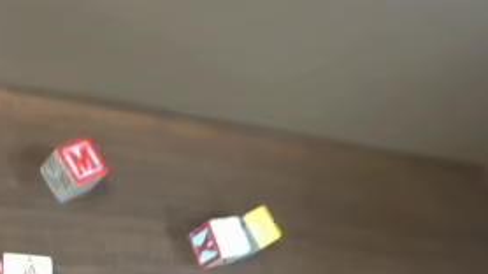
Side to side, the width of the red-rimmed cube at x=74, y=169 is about 4.1 cm.
